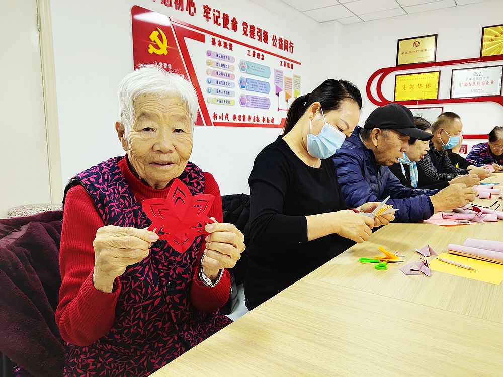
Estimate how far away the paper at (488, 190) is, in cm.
244.0
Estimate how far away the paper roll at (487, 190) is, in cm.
244.0
